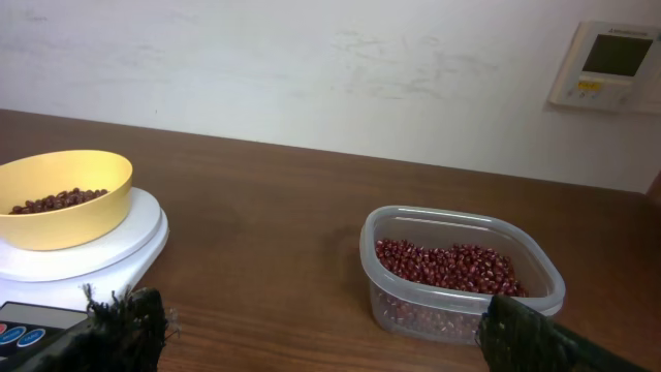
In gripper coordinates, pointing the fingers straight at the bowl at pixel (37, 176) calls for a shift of 29.0cm left and 5.7cm down.
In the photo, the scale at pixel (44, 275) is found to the left of the gripper.
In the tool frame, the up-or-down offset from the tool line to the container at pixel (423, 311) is 12.6cm down.
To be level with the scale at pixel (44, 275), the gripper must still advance 14.1cm.
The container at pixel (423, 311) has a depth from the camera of 26.0cm.
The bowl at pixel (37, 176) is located 37.4cm from the end effector's fingertips.
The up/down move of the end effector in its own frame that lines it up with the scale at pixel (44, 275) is 10.7cm down.
